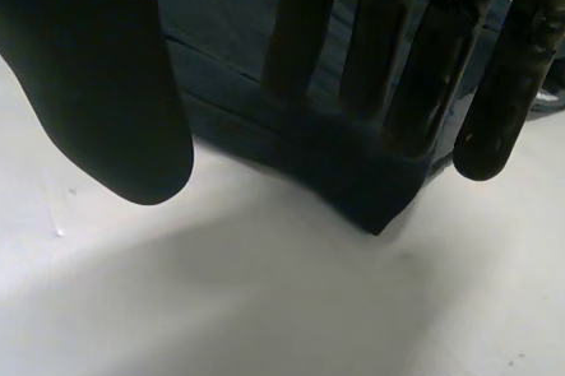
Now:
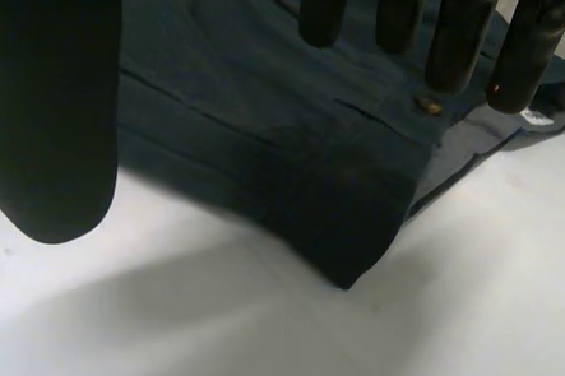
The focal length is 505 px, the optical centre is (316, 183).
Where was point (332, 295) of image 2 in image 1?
[363, 240]
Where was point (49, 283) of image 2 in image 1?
[112, 220]
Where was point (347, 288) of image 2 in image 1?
[377, 234]
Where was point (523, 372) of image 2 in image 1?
[540, 311]
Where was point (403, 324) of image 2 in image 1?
[429, 266]
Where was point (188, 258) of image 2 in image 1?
[231, 203]
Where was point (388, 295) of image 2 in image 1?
[413, 241]
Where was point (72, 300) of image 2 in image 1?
[133, 234]
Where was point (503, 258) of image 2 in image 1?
[516, 215]
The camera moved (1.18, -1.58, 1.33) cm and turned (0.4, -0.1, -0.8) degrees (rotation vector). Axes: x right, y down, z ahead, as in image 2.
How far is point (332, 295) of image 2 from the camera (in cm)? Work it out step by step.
Match in image 1: (363, 240)
Lens distortion: small
With the camera's turn undone = (363, 240) rotated by (-0.4, 0.1, 0.8) degrees = (363, 244)
Disparity in y = 244 - 295 = -51 px
Pixels from centre = 244 - 183 = 61 px
Depth = (focal length * move down - pixels from centre * move ahead) / disparity = (505 * (-1.58) - 61 * 1.33) / (-51) = (-797.9 - 81.13) / (-51) = -879.03 / (-51) = 17.2 cm
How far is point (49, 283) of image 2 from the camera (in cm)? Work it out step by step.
Match in image 1: (112, 220)
Lens distortion: small
With the camera's turn undone = (112, 220) rotated by (-0.4, 0.1, 0.8) degrees = (112, 221)
Disparity in x = 112 - 49 = 63 px
Pixels from centre = 112 - 316 = -204 px
Depth = (focal length * move right - pixels from centre * move ahead) / disparity = (505 * 1.18 - (-204) * 1.33) / 63 = (595.9 - (-271.32)) / 63 = 867.22 / 63 = 13.8 cm
